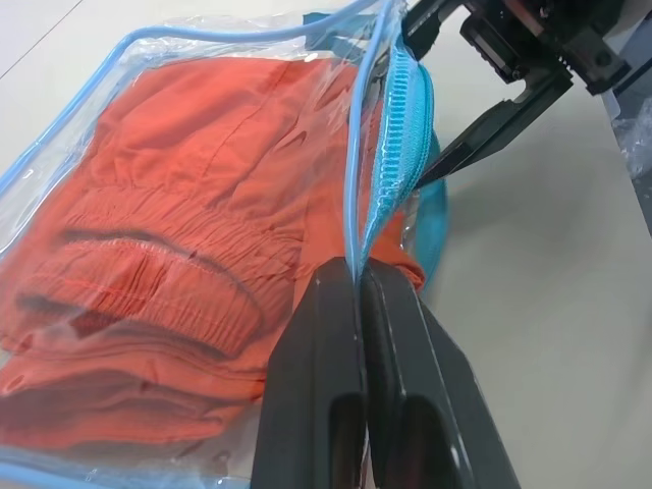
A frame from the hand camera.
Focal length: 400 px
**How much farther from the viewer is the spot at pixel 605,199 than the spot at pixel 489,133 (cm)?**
~3.3cm

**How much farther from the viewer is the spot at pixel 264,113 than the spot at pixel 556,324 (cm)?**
~3.3cm

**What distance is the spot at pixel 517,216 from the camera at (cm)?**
~20.3cm

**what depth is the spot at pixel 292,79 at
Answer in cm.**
~21.6cm

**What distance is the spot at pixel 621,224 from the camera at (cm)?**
~20.3cm

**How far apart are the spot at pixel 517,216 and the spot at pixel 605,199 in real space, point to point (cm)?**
~5.5cm

